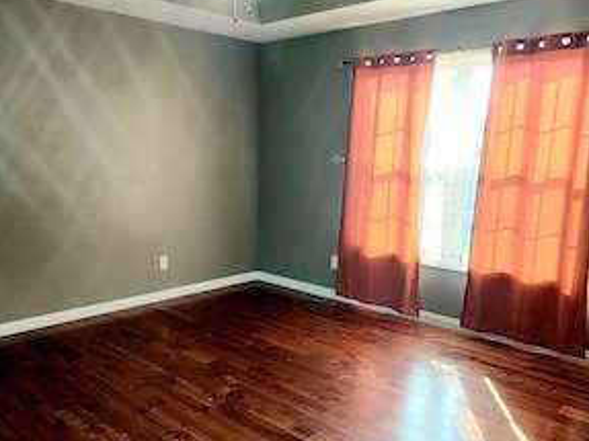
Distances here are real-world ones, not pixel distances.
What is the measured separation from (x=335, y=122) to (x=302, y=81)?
1.73 feet

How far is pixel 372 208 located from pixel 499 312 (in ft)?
4.15

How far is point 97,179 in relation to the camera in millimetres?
4114

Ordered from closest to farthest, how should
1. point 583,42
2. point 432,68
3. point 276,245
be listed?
1. point 583,42
2. point 432,68
3. point 276,245

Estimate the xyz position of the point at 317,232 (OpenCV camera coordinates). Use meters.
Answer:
(0.19, 0.14, 4.97)

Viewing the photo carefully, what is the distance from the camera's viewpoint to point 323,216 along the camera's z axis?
4.91 metres

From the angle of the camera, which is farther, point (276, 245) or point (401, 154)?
point (276, 245)

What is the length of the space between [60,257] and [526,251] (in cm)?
330

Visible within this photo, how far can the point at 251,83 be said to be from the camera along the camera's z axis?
5.23m

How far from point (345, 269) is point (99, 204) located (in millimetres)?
2113

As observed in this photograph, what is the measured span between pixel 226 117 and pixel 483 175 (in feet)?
7.75

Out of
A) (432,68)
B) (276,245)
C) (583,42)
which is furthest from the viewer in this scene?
(276,245)

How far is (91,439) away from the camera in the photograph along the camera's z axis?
2380 millimetres

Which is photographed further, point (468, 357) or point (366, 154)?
point (366, 154)

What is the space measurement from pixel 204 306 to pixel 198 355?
109 cm

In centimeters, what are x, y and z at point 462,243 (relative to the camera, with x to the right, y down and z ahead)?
(124, 19, 411)

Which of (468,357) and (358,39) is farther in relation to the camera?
(358,39)

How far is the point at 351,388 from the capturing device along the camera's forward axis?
3.03 m

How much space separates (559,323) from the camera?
352 cm

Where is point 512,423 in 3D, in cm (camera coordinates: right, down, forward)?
(108, 103, 270)

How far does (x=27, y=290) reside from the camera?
377 centimetres

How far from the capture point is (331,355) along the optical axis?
3518 millimetres

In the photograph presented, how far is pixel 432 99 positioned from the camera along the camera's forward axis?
4.15 metres
